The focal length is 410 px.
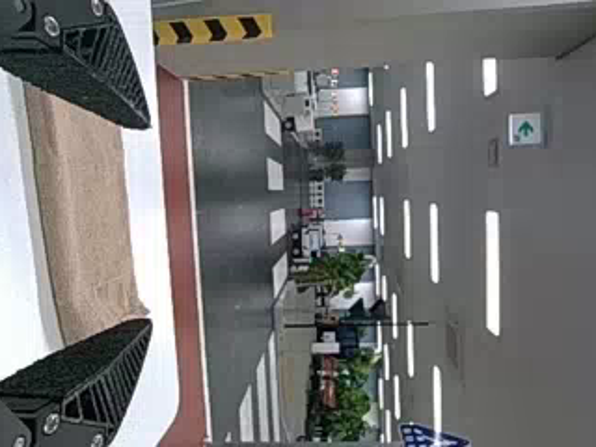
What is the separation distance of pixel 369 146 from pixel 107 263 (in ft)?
30.38

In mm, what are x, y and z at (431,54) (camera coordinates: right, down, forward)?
(885, -1120, 2645)

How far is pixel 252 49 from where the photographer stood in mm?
2405

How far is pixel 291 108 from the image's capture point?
8.53m

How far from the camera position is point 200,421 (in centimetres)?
313.0

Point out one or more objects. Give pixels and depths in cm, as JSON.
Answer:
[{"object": "tan towel", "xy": [82, 203], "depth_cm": 43.9}]

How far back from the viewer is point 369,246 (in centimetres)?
944.8

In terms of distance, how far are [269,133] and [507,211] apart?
174.26 inches

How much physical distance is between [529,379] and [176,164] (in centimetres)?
343.2

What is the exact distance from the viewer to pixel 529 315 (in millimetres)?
3392

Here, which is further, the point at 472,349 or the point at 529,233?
the point at 472,349

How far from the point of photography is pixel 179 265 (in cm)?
286.0

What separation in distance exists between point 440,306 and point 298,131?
487.9cm

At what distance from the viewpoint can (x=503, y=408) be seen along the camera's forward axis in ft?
13.26

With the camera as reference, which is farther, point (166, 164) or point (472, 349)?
point (472, 349)

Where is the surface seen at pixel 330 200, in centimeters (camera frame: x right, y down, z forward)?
(77.9, -55.3, 954.8)

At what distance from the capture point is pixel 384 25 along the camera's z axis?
2154 mm

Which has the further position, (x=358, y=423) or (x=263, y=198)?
(x=358, y=423)
